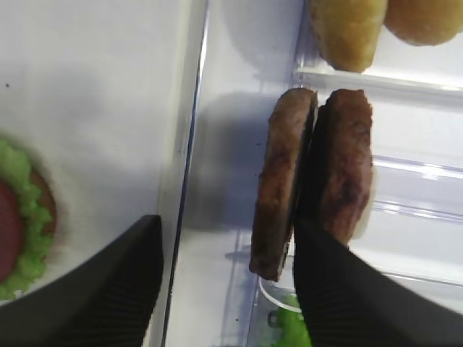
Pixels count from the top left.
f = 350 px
Q: How far is the tomato slice at (11, 227) beyond where the jaws currently end, along the gripper axis in centimetres?
A: 7.9 centimetres
Q: Please report the left/right offset of the tomato slice at (11, 227) from the gripper. Give it in centimetres.
A: 13.1 centimetres to the left
